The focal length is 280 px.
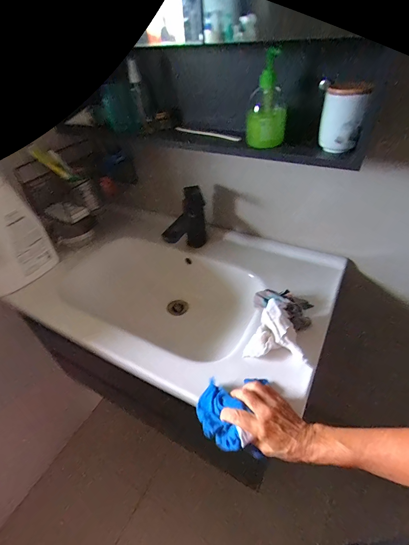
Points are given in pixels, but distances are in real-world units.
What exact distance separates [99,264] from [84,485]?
0.62 meters

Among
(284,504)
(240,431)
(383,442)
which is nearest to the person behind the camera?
(383,442)

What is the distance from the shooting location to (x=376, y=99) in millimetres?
433

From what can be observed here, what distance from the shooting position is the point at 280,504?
888 mm

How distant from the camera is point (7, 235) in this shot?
26.32 inches

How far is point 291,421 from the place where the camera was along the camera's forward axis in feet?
1.34

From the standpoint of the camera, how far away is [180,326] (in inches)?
33.00

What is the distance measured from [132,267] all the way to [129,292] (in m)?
0.07

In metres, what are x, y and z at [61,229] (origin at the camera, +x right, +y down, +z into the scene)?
(-0.398, -0.119, 0.786)

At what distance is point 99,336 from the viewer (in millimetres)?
607

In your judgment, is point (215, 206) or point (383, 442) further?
point (215, 206)

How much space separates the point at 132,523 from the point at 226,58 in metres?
1.19

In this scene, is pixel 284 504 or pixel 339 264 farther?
pixel 284 504

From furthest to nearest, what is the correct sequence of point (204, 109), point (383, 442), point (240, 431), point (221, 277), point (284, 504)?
point (284, 504)
point (221, 277)
point (204, 109)
point (240, 431)
point (383, 442)

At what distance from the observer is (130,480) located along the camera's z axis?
85.1 cm

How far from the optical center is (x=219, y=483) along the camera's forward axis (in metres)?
0.91

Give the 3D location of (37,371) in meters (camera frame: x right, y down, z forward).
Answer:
(-0.485, 0.287, 0.821)

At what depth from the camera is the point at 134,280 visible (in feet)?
2.77

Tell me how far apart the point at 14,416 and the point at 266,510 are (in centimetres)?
81.0

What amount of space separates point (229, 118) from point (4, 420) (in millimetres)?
948

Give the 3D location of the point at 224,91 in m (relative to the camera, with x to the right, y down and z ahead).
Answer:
(0.043, -0.381, 0.593)

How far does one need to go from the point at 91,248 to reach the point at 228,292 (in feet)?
1.38

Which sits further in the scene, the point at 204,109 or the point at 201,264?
the point at 201,264
